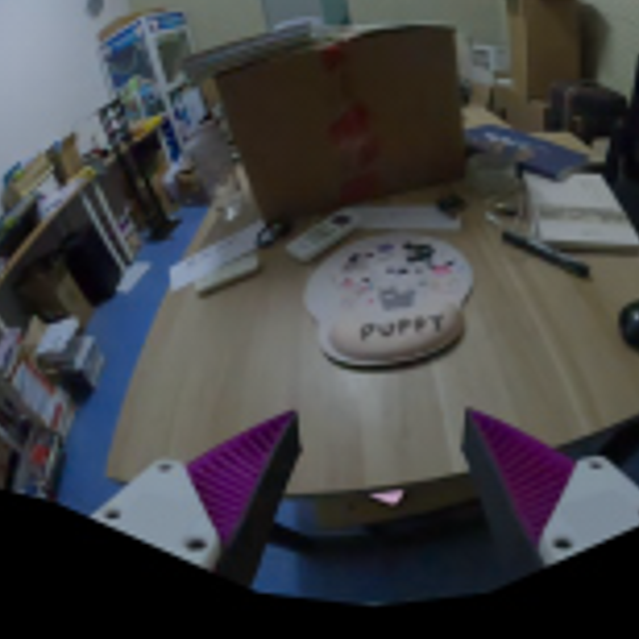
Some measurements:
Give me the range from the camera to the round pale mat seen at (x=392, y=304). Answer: 45.7 centimeters
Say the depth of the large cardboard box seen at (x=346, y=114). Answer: 54.2 centimeters
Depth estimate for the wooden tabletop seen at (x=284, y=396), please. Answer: 41.1 centimeters
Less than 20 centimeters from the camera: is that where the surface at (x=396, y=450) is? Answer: No
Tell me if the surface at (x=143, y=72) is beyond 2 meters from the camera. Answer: Yes
